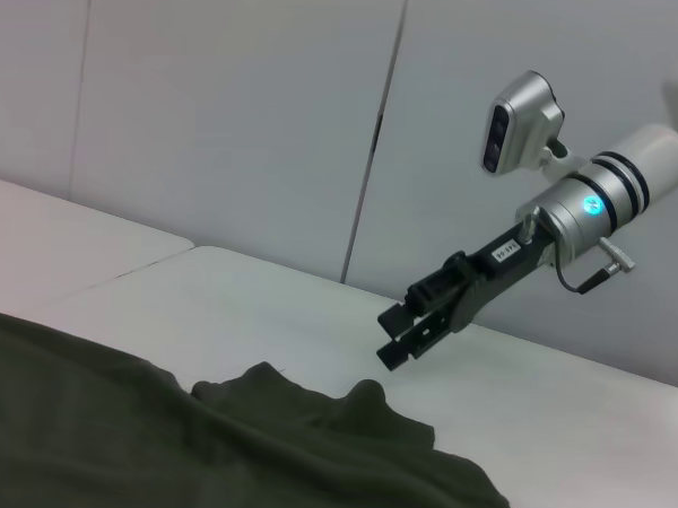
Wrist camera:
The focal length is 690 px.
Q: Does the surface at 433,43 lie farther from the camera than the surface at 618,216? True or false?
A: true
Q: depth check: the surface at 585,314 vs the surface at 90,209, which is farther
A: surface at 90,209
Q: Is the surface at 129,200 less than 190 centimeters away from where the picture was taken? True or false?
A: true
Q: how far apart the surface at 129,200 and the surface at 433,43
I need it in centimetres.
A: 42.6
